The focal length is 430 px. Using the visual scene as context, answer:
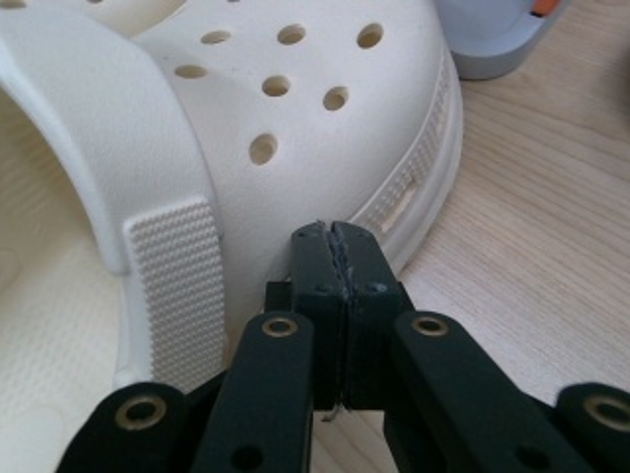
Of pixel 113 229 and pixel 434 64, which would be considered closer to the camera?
pixel 113 229

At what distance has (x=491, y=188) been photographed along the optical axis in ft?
0.527

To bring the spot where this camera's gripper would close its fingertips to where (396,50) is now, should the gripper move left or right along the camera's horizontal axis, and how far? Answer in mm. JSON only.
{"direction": "right", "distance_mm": 19}

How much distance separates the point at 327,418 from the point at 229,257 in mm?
82

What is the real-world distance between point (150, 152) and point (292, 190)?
0.099ft

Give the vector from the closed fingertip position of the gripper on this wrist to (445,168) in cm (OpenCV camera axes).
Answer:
(3.7, -2.7, 2.1)

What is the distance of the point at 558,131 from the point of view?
0.543 feet

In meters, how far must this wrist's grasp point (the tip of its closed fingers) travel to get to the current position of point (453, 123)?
0.061

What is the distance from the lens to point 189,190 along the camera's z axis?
70mm

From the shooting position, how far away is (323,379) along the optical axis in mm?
77

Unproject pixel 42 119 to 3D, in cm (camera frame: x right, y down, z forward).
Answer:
(-3.9, -1.7, 5.9)

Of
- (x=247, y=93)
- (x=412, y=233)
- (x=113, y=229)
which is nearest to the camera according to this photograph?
(x=113, y=229)

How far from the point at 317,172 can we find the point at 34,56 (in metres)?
0.061

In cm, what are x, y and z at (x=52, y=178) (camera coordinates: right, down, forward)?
(-7.7, -1.7, 12.0)

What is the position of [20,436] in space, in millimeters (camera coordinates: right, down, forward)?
(-93, 63, 130)

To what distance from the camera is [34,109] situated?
5.9 centimetres

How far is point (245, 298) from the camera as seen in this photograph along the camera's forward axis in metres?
0.086

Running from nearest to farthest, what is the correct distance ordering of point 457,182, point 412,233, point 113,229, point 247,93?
point 113,229 → point 247,93 → point 412,233 → point 457,182

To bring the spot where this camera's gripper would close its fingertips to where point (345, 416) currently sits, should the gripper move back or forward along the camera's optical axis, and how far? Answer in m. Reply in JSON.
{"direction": "forward", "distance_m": 0.025}

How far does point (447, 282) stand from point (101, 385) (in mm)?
118

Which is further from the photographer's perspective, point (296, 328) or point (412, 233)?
point (412, 233)

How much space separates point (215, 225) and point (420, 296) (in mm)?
99

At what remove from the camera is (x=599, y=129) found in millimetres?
163

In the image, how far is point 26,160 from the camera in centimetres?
11.1

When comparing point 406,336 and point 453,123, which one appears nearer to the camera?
point 406,336

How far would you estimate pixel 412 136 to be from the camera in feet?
0.397

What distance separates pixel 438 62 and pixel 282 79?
0.133 feet
